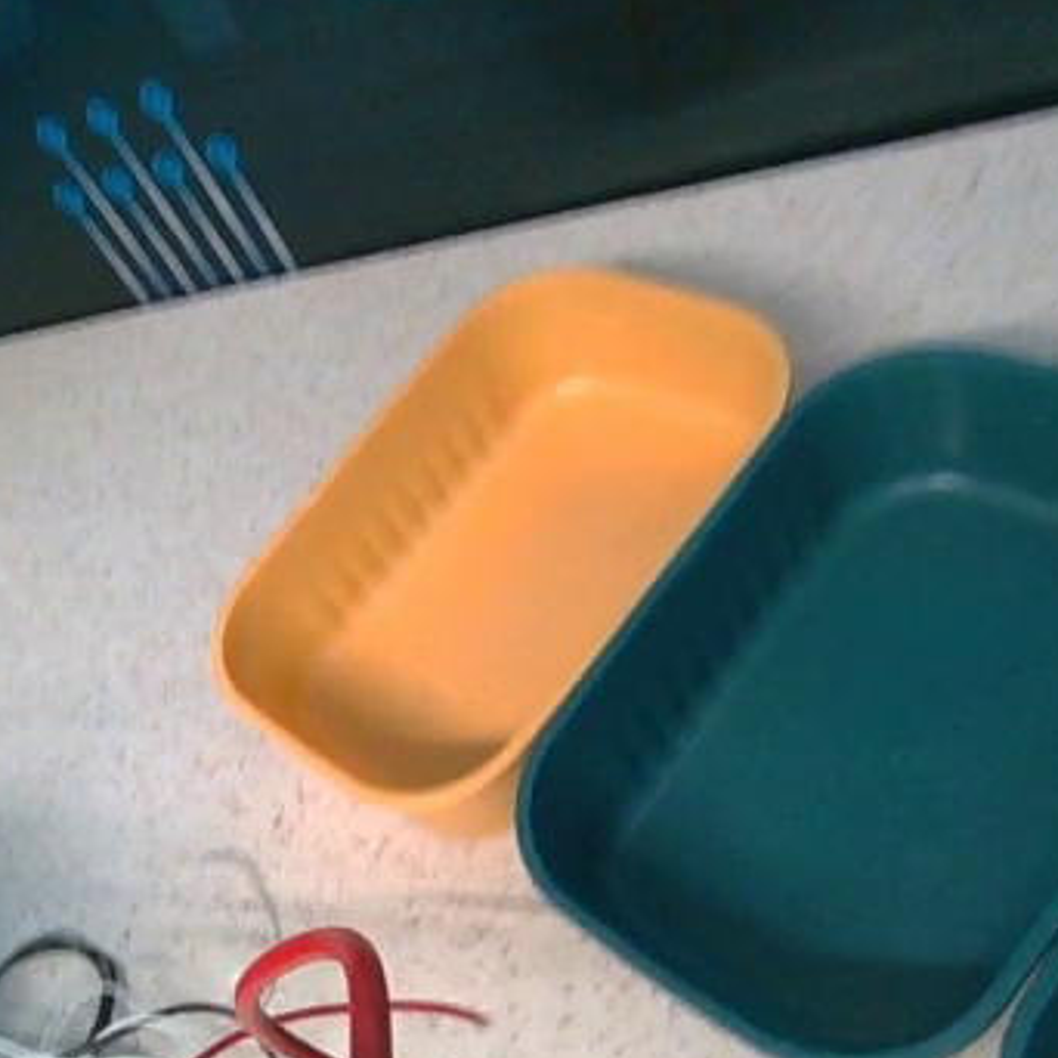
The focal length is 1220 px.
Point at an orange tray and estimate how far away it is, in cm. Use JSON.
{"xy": [477, 542], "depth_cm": 55.5}
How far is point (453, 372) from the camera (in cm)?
54.2
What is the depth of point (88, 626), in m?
0.651
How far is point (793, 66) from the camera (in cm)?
54.8
